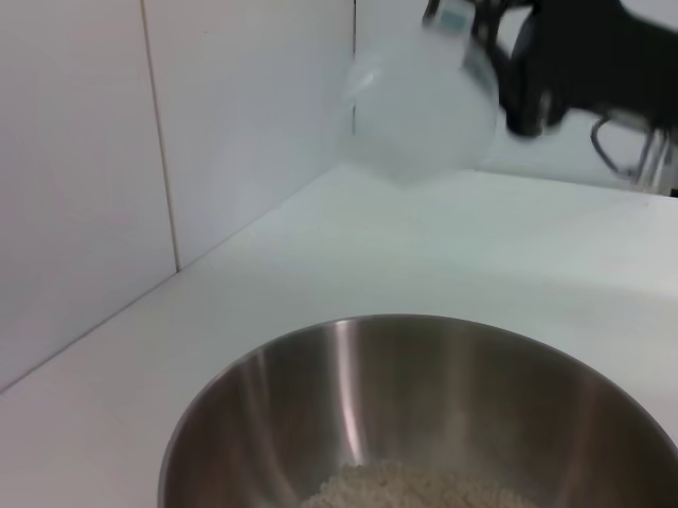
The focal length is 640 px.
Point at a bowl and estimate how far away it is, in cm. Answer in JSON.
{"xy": [350, 393], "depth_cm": 38.4}
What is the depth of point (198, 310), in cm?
54.9
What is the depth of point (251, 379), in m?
0.341
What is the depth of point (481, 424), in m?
0.379
